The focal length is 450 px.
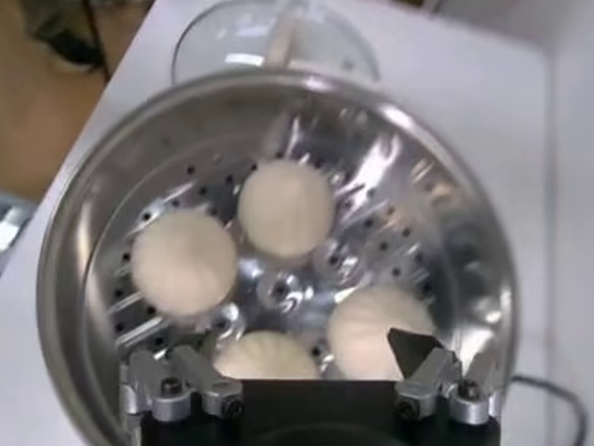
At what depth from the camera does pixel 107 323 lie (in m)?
0.313

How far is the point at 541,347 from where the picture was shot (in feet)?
1.672

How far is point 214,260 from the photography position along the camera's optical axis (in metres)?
0.301

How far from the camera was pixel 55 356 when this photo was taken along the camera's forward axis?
23.7 cm

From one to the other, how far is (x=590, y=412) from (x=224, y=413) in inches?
17.31

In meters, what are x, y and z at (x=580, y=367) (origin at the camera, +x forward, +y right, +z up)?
(0.467, 0.294, -0.149)

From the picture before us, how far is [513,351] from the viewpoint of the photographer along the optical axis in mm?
274

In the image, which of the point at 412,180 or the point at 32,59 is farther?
the point at 32,59

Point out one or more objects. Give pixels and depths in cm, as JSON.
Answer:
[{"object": "steamer", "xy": [74, 251], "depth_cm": 29.2}, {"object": "buns", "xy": [286, 205], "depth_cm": 32.4}]

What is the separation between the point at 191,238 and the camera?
0.976 feet

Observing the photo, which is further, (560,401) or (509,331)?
(560,401)

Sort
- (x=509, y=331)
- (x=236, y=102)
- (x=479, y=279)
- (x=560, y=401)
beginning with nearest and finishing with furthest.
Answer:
1. (x=509, y=331)
2. (x=479, y=279)
3. (x=236, y=102)
4. (x=560, y=401)

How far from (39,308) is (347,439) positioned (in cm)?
19.8

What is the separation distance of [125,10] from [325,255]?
1618mm

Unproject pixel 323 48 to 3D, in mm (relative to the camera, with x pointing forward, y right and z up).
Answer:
(639, 36, 246)

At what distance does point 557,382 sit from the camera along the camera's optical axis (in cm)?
49.2

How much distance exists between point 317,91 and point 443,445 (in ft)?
0.895

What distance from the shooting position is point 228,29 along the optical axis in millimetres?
643
